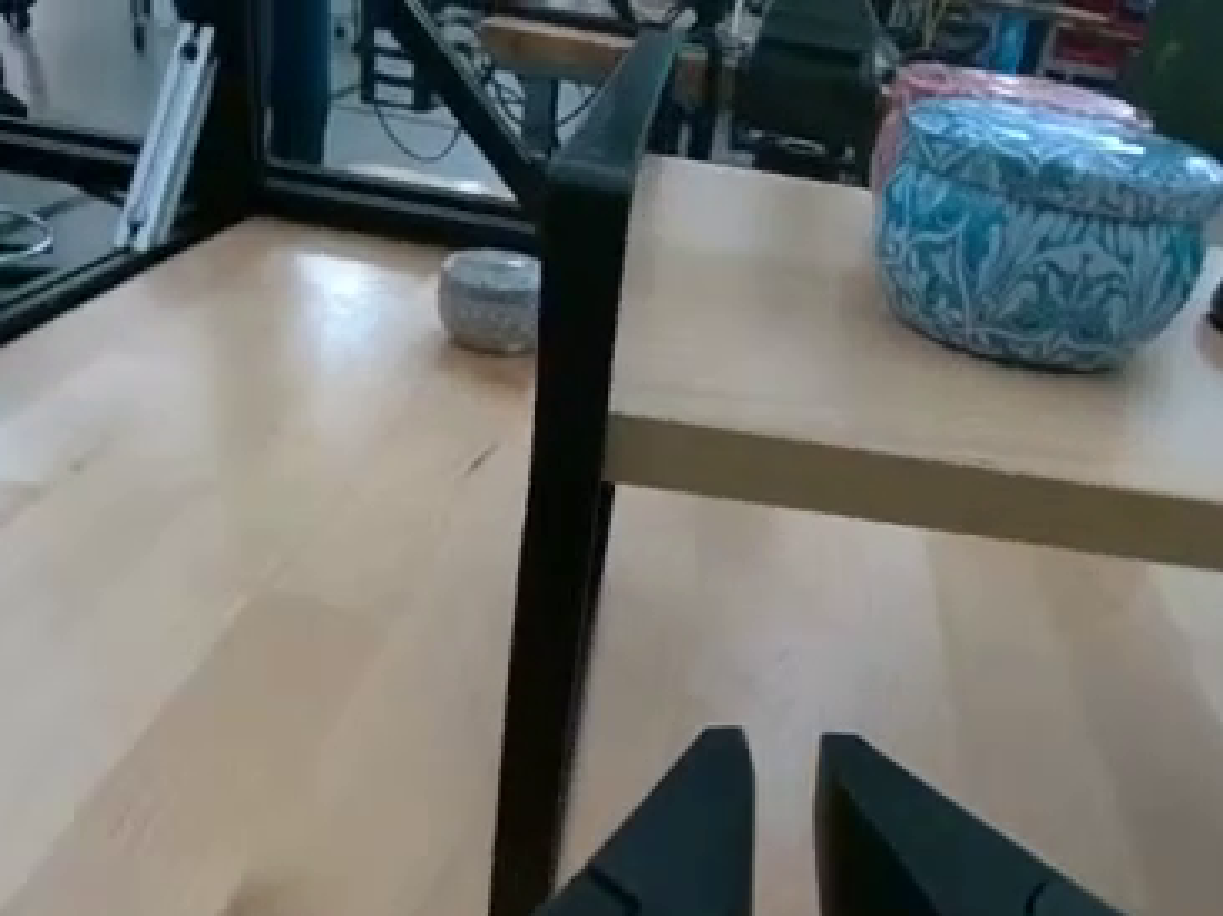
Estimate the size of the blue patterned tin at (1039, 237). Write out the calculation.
True span ≈ 6.0 cm
Edges: (880, 197), (1198, 277)
Apparent span = √((1198 - 880)² + (277 - 197)²) = 328 px
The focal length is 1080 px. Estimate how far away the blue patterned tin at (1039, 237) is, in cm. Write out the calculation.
Depth = focal length × true span / apparent span = 1080 × 6.0 / 328 = 19.8 cm
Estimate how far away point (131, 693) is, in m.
0.302
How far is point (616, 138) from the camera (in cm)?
15.1
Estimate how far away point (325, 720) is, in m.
0.304
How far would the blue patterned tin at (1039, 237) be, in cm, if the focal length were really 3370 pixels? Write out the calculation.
Depth = focal length × true span / apparent span = 3370 × 6.0 / 328 = 61.6 cm
